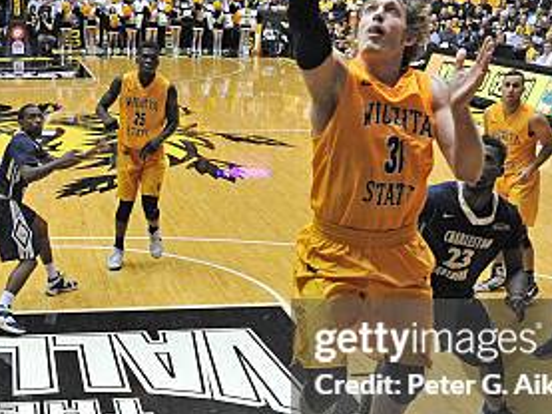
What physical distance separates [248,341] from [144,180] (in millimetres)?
2098

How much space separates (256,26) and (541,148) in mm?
19687

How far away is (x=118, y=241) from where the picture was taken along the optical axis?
760 centimetres

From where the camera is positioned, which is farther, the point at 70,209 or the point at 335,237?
the point at 70,209

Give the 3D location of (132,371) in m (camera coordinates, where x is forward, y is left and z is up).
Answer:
(5.60, 0.91, -1.04)

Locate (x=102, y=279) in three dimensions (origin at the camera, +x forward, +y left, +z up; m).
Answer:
(7.29, 1.43, -0.60)

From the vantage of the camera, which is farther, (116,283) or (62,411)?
(116,283)

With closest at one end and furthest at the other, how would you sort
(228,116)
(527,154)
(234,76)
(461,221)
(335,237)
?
(335,237), (461,221), (527,154), (228,116), (234,76)

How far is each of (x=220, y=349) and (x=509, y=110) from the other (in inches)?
120

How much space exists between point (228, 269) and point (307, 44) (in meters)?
4.81

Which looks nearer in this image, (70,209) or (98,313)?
(98,313)

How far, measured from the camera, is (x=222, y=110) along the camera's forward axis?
15923mm

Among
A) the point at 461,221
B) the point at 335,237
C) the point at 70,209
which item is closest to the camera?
the point at 335,237

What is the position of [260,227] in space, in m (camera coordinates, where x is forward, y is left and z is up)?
(8.96, 0.17, -0.21)

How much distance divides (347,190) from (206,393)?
243 cm

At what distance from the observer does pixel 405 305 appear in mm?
3495

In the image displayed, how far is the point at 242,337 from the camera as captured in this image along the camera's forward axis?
20.3 ft

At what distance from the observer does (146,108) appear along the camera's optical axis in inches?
289

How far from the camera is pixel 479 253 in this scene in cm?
482

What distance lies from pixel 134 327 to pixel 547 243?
14.9 feet

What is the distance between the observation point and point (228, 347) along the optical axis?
6.03 m

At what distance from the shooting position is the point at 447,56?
1923 centimetres

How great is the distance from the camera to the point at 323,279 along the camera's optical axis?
3.44 metres
